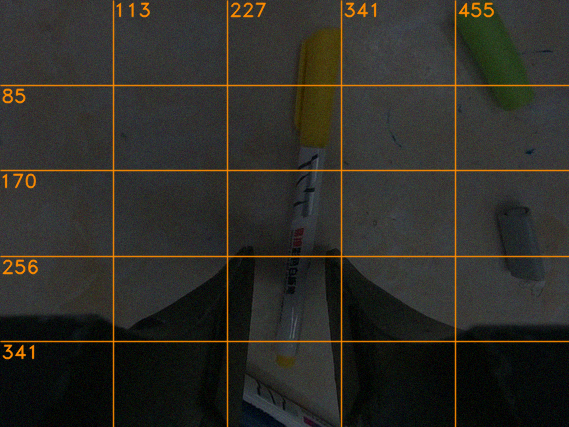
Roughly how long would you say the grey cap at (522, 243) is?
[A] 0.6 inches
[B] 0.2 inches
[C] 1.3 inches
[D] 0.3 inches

C

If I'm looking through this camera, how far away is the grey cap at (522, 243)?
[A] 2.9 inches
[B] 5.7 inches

B

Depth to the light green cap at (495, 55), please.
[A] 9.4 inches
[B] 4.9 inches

B

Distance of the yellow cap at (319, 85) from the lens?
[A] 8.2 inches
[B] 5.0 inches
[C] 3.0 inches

B

